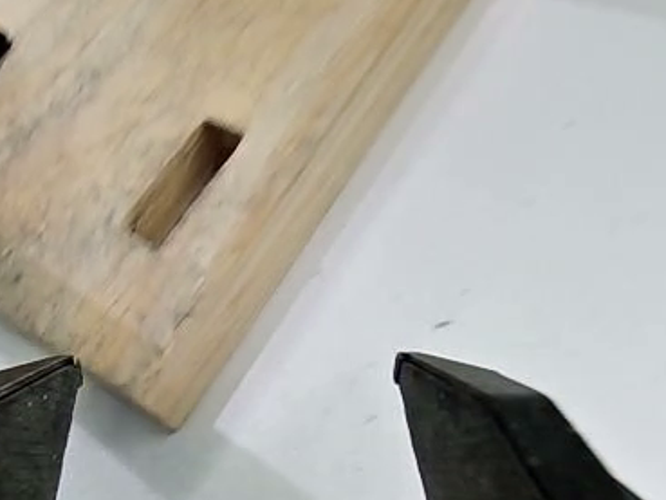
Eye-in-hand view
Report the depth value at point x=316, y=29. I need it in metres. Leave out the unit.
0.148
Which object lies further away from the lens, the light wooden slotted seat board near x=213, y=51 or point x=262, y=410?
light wooden slotted seat board near x=213, y=51
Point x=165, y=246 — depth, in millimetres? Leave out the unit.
122
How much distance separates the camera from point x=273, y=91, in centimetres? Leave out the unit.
14.0
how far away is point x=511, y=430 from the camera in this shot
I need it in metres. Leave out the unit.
0.067
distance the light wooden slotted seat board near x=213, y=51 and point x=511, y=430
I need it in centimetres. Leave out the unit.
12.0
